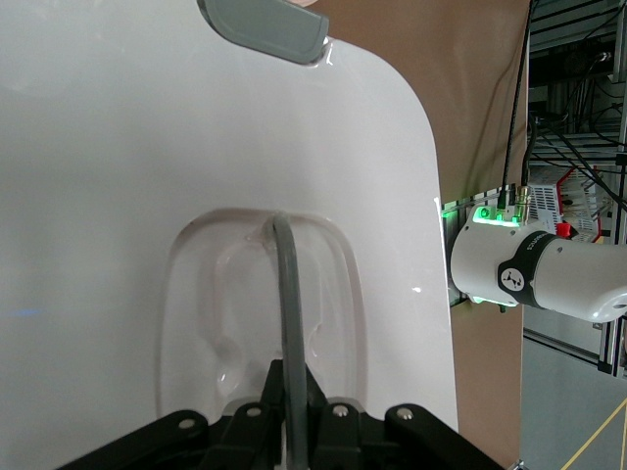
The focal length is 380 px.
Next: the point at (x=157, y=300) or the point at (x=384, y=136), which is closer to the camera? Return JSON.
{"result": "point at (x=157, y=300)"}
distance the point at (x=420, y=385) and the point at (x=225, y=407)
(Unit: cm) Return JSON.
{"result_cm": 10.1}
What is the depth value of the point at (x=303, y=126), in cm? Return JSON.
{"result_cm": 18.4}
